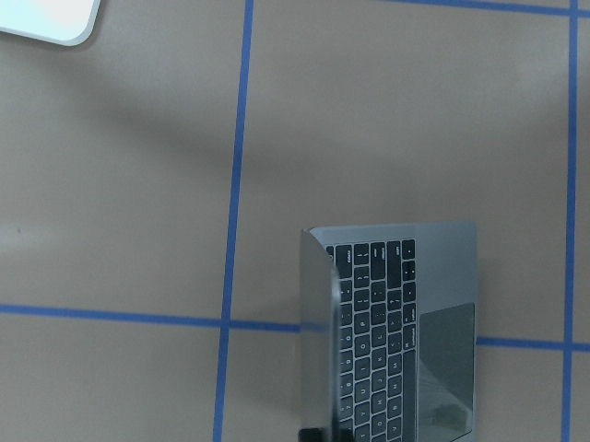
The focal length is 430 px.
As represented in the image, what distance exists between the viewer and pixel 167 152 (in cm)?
48.4

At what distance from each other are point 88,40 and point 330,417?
1.623ft

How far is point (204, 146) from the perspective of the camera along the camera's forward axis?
48.3 centimetres

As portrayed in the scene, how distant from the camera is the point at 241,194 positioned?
47.9 centimetres

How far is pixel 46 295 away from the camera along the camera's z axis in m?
0.474

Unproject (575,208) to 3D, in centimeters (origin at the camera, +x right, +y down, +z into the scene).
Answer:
(31.2, -1.6, 47.4)

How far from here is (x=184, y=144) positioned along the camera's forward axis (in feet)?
1.588

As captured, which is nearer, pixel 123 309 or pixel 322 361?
pixel 322 361

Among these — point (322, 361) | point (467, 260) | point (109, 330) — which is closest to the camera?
point (322, 361)

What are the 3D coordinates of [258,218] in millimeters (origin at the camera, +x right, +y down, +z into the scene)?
(-41, -5, 477)

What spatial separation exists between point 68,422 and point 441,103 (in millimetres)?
543

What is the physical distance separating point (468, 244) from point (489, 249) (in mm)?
46

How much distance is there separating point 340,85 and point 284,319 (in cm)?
27.1

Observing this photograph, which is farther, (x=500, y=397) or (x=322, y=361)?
(x=500, y=397)

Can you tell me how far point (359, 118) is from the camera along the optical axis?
0.484 metres

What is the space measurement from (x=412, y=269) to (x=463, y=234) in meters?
0.077

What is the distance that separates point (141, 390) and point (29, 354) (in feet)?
0.433

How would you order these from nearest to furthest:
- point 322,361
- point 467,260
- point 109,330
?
1. point 322,361
2. point 467,260
3. point 109,330

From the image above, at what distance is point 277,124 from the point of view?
19.05 inches

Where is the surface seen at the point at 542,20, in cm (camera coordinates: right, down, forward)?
(28.4, -23.2, 48.8)

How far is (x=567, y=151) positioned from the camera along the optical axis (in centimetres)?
47.8

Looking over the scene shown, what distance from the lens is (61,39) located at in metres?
0.491
